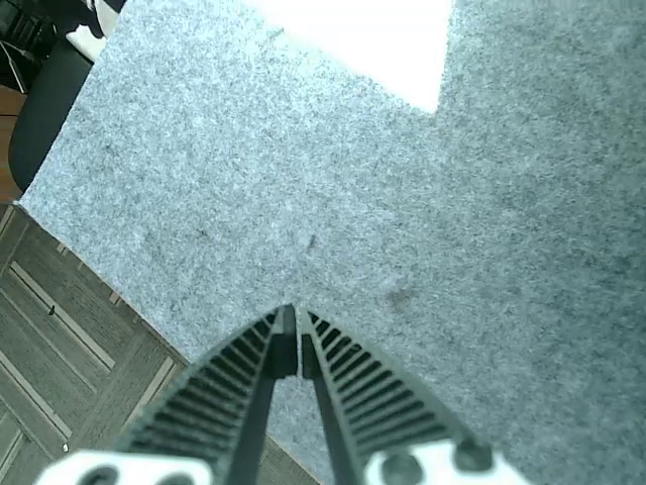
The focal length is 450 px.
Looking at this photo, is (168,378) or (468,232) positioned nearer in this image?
(468,232)

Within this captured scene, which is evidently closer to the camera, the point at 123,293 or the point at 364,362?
the point at 364,362

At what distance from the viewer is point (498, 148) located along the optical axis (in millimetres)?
258

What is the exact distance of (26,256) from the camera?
134.7cm

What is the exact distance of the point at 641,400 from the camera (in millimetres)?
228

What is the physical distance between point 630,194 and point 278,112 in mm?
210

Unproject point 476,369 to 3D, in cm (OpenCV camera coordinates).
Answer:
(8.7, 7.0, 25.5)

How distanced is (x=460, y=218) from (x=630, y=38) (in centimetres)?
12.6

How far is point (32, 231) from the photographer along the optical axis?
4.416ft

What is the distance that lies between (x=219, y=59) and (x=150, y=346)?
40.26 inches

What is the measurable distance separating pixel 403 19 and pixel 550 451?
0.258 m

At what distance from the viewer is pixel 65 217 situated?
0.361 metres

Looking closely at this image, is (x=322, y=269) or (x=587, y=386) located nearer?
(x=587, y=386)

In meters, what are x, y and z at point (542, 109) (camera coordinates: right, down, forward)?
(0.122, -0.073, 0.251)

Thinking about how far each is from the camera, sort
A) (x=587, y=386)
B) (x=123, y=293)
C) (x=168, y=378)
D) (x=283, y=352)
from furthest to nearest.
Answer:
(x=168, y=378) → (x=123, y=293) → (x=587, y=386) → (x=283, y=352)

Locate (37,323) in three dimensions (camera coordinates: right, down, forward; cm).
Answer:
(-81.2, 23.1, 131.1)

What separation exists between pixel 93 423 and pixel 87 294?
34.7cm

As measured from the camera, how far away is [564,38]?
0.248m

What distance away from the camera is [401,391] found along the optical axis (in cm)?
9.4

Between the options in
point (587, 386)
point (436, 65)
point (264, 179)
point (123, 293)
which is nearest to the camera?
point (587, 386)

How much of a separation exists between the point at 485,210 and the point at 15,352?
1495 millimetres

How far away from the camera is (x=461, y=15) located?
10.53 inches

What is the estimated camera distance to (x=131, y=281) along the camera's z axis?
0.339 m
